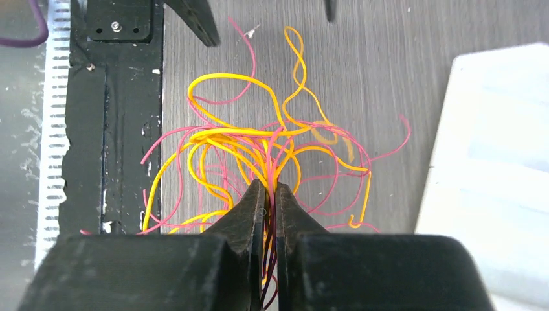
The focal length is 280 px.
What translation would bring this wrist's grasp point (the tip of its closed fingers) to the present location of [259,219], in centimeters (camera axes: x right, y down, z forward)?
(-0.2, 0.4, -5.7)

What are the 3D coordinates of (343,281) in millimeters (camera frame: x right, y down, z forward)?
(7, 14, 31)

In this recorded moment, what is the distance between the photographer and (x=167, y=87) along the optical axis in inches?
12.27

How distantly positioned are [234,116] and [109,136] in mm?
138

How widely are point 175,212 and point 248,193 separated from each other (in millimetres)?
206

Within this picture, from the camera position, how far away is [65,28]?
1.022 feet

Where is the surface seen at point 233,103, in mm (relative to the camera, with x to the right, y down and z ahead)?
(-47, -58, 312)

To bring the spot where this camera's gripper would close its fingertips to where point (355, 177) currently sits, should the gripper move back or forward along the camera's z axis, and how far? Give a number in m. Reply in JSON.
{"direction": "forward", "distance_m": 0.159}

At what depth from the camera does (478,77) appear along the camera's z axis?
27.5 centimetres

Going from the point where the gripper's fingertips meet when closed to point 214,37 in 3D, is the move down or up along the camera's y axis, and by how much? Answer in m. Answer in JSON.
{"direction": "up", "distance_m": 0.099}

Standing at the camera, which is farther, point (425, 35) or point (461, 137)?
point (425, 35)

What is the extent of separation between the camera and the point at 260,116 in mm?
312

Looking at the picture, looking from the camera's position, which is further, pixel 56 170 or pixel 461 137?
pixel 56 170

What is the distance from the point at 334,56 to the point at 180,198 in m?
0.234

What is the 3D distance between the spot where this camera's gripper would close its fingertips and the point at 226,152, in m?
0.165

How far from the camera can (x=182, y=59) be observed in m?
0.315

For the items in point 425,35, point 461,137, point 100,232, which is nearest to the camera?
point 461,137

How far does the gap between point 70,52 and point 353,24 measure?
1.054ft

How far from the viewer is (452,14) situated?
0.328 meters

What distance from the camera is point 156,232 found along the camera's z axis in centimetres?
29.8

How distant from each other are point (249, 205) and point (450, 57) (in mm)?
333

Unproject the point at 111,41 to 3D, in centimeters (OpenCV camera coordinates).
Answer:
(-18.3, -12.8, 30.8)

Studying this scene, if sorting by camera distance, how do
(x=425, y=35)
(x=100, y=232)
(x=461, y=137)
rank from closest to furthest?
(x=461, y=137), (x=100, y=232), (x=425, y=35)

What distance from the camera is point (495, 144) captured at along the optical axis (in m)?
0.313

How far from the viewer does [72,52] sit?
30.8 centimetres

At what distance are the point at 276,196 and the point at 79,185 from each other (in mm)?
274
